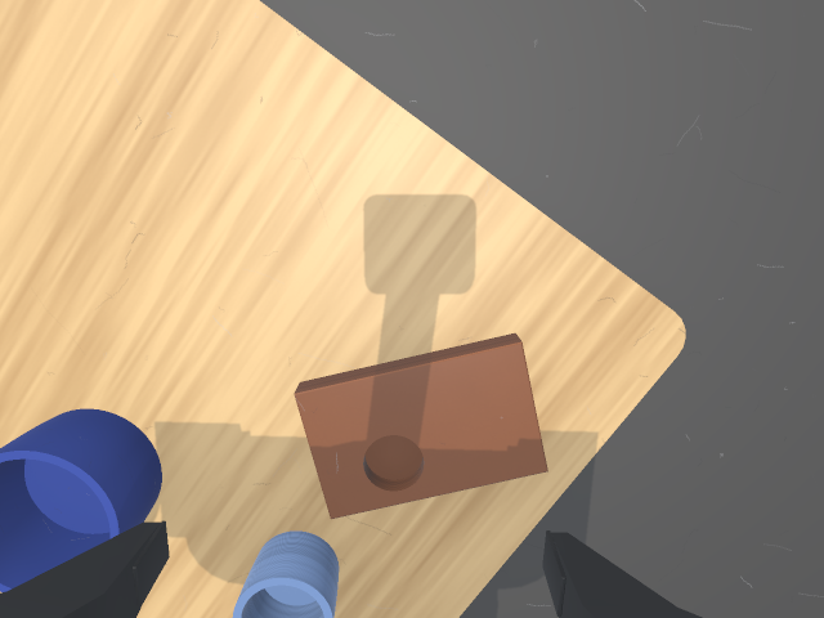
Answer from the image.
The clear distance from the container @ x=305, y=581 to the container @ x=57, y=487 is 40 millimetres.
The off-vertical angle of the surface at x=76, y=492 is 90°.
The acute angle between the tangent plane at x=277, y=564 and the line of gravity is 1°.
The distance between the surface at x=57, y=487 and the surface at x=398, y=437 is 123 millimetres.
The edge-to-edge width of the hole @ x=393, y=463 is 21 millimetres.
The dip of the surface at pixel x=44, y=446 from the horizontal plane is 89°.
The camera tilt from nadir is 12°.
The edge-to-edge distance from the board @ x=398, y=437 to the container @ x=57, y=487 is 56 millimetres.
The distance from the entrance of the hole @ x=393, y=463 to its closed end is 8 millimetres.
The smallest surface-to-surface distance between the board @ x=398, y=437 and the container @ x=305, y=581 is 15 millimetres.
